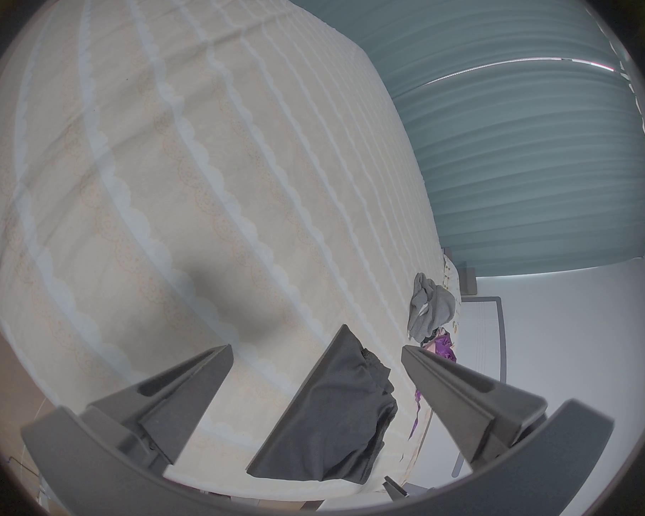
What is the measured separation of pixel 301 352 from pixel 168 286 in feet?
0.510

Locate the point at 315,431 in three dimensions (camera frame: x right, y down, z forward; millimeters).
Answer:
(-8, 225, 183)

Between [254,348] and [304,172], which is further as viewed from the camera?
[304,172]

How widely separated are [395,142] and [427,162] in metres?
0.786

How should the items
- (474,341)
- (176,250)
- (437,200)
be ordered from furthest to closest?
(437,200) > (474,341) > (176,250)

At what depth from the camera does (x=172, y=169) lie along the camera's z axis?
0.115m

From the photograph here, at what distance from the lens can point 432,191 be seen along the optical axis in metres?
1.300

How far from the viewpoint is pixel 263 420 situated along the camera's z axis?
14.8cm

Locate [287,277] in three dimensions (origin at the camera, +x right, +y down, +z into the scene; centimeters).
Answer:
(-3.8, 2.1, 19.8)

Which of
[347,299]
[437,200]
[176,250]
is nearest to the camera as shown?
[176,250]

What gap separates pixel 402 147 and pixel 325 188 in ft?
2.329

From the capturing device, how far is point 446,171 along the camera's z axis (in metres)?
1.154

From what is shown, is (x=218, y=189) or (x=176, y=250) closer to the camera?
(x=176, y=250)

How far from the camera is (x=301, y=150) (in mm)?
230

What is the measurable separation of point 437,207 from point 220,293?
1.652 meters

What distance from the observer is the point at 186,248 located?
0.124 meters

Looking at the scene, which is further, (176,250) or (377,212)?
(377,212)

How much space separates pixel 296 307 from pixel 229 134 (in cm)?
20.0

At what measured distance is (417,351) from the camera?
0.080m

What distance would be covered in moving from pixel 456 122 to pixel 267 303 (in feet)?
5.094

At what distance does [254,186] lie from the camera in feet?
0.579

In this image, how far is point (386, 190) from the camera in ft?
1.481

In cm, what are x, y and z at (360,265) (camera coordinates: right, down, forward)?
(6.4, 1.2, 31.0)
